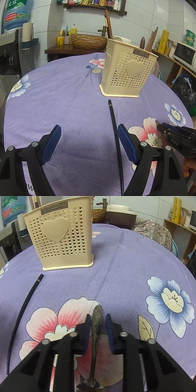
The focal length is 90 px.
Prompt: Nearer to camera: the cream utensil holder @ (127, 75), or the spot at (73, 128)?
Response: The spot at (73, 128).

Prompt: how far away is the black chopstick @ (114, 120) from the camera in this shot
A rough figure will do. Spell it out.
Response: Twenty centimetres.

Prompt: Does the spot at (102, 138) appear closer to the camera than the spot at (115, 29) in this picture?
Response: Yep.

Prompt: Any idea how far the spot at (115, 29) is from the spot at (54, 117)? A rough figure will do. Spell it out.
Response: One hundred twenty-five centimetres.

Prompt: What's the camera depth reading for the spot at (54, 117)? A rough figure will do. Spell it out.
Response: Eighteen centimetres.

Prompt: In terms of distance from the camera, does the spot at (102, 113) exceed the spot at (33, 82)?
Response: Nope.

Prompt: How far is the cream utensil holder @ (127, 75) away from the black chopstick @ (114, 120)? A rough figure will do. Spell it out.
Response: Twelve centimetres.

